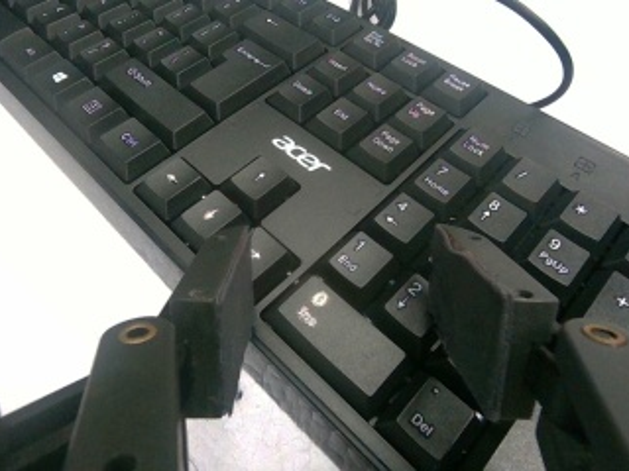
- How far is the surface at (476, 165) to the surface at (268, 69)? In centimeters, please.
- The distance separating the surface at (476, 165) and the surface at (268, 69) is roughly 8.2 centimetres.
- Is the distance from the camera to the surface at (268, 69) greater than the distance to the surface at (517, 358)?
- Yes
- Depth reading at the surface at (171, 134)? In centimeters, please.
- The distance from the camera to the surface at (171, 134) is 14.2 centimetres.
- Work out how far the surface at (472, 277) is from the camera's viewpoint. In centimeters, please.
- The surface at (472, 277) has a depth from the camera of 7.8 centimetres.
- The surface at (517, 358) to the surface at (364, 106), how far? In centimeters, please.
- The direct distance between the surface at (517, 358) and the surface at (364, 106) works out to 10.4 centimetres.
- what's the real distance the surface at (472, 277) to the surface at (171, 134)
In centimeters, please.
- The distance from the surface at (472, 277) to the surface at (171, 134) is 10.8 centimetres.
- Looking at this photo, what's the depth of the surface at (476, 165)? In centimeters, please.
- The surface at (476, 165) appears at a camera distance of 13.3 centimetres.
